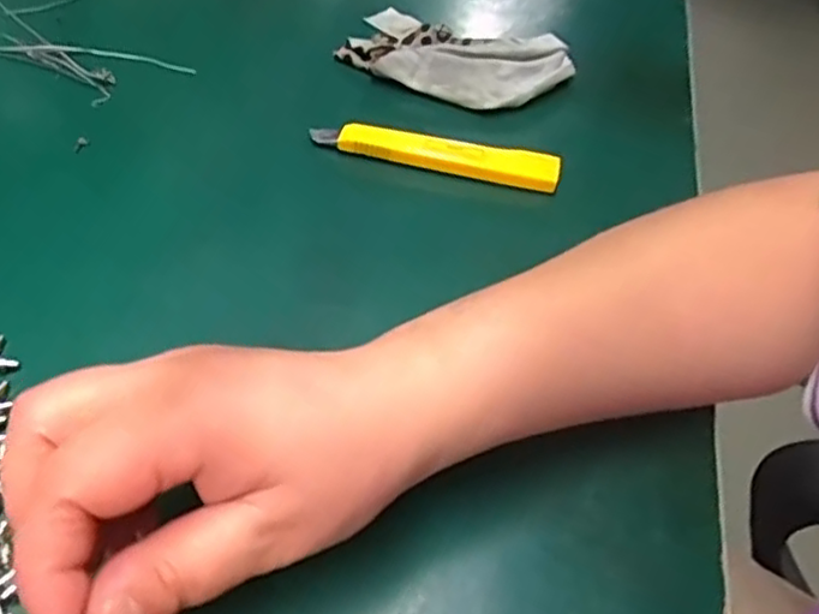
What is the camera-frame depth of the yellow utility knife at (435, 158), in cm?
39.2
